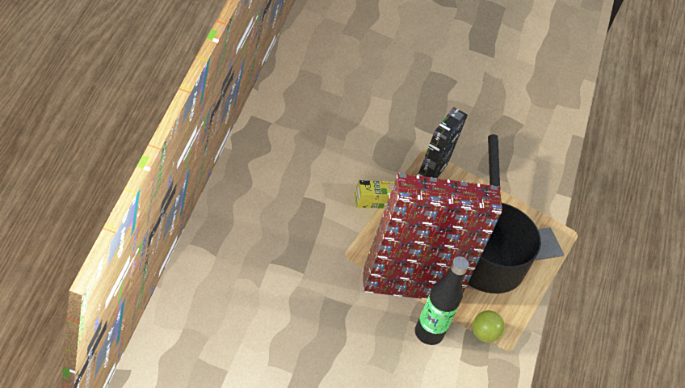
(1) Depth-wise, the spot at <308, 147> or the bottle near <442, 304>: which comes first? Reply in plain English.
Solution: Of the spot at <308, 147> and the bottle near <442, 304>, the one in front from the camera's view is the bottle near <442, 304>.
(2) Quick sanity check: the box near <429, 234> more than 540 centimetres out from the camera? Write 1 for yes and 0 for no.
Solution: 0
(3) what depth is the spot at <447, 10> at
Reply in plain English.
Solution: Relative to the camera, the spot at <447, 10> sits at a depth of 322 centimetres.
